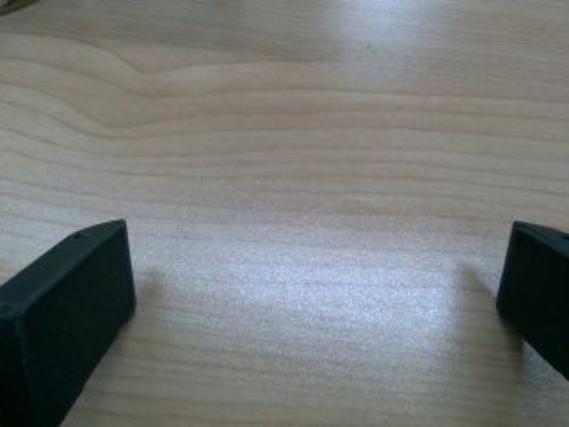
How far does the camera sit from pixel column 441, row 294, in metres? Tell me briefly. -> Seen from the camera, pixel column 441, row 294 lies at a depth of 0.101 m.
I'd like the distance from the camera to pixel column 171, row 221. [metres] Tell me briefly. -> The camera is separated from pixel column 171, row 221 by 0.109 m.
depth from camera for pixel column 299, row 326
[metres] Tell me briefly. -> The distance from the camera to pixel column 299, row 326 is 0.096 m.
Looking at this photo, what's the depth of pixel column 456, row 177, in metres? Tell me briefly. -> Pixel column 456, row 177 is at a depth of 0.117 m.
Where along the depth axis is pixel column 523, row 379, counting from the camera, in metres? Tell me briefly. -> Pixel column 523, row 379 sits 0.091 m from the camera.
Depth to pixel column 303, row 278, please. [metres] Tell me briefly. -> From where the picture was taken, pixel column 303, row 278 is about 0.102 m away.
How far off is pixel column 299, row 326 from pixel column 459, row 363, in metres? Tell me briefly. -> distance from pixel column 459, row 363 to pixel column 299, row 326 is roughly 0.039 m
